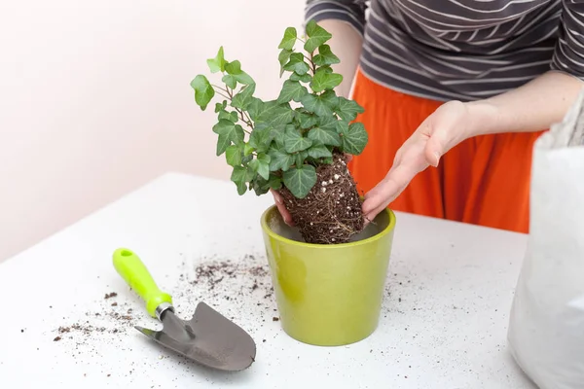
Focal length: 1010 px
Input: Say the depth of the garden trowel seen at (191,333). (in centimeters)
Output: 112.3 centimeters
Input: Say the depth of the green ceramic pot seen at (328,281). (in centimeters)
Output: 108.8 centimeters
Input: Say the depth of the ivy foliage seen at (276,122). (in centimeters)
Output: 107.2 centimeters
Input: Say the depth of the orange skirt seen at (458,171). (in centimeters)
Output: 145.2 centimeters
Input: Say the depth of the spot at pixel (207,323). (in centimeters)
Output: 113.2 centimeters
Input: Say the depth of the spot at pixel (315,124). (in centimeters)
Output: 107.4 centimeters
